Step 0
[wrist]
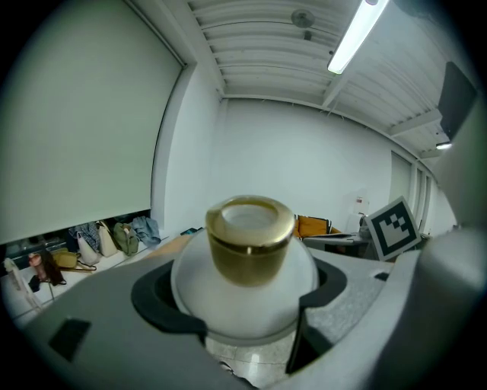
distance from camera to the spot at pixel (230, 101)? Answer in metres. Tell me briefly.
2.00 meters or so.

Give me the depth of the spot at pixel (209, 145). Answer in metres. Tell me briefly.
The depth is 1.94 meters.

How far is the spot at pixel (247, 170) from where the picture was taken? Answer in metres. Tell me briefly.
Somewhere near 2.05 meters.

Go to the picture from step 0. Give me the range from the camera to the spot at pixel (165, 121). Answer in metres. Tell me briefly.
Around 1.07 meters.

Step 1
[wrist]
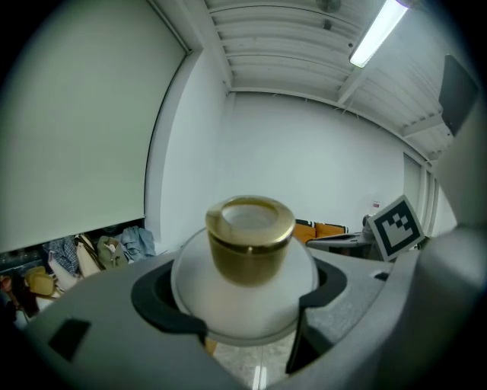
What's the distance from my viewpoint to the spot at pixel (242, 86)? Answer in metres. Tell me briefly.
Close to 1.60 meters.

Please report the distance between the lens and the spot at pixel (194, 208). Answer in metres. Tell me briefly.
I'd estimate 1.43 meters.

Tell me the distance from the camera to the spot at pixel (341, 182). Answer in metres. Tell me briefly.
I'd estimate 1.59 meters.

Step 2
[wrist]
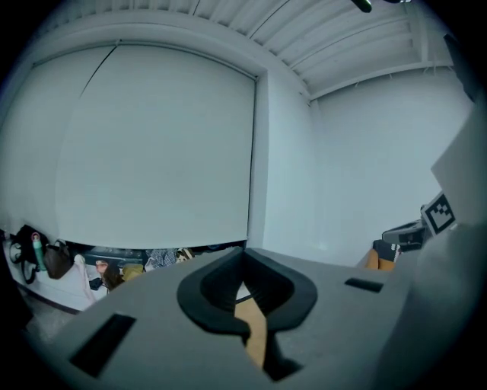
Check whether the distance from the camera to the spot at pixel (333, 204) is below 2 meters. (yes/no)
yes

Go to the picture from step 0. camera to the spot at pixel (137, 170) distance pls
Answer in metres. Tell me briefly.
Roughly 0.91 meters from the viewpoint.

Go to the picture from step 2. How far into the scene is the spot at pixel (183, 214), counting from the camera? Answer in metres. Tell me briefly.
0.80 meters or so.

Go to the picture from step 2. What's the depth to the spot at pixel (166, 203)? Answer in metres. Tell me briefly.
The spot at pixel (166, 203) sits about 0.73 meters away.

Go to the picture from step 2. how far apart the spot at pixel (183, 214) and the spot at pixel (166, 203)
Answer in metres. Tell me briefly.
I get 0.15 meters.

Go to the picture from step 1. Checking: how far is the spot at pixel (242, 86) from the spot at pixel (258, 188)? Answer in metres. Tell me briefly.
About 1.83 meters.

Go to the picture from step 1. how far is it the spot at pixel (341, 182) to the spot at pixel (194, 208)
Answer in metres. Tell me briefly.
It comes to 2.33 meters.

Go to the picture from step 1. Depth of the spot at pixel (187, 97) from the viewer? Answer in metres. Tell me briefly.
It's 0.90 meters away.

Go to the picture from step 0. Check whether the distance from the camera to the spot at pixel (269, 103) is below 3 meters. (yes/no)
yes

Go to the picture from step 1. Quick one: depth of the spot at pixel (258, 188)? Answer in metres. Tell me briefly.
The depth is 1.81 meters.

